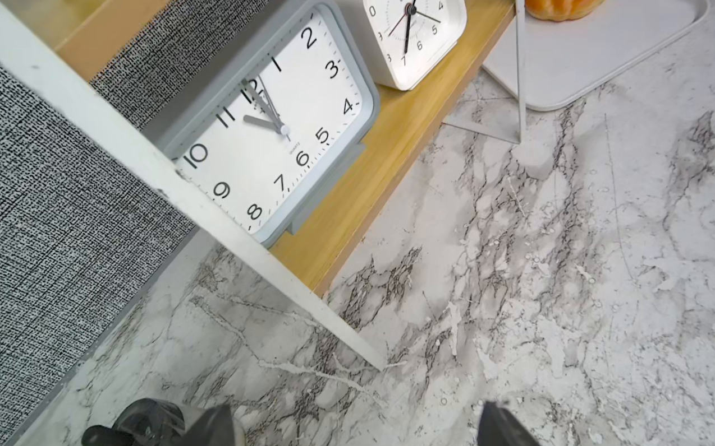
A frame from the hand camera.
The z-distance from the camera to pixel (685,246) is 322 mm.
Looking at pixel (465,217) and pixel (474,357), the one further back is pixel (465,217).
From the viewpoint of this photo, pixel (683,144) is 362 mm away.
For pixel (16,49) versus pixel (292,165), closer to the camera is pixel (16,49).
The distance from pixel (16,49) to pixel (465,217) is 372 mm.
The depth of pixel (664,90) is 396 mm.
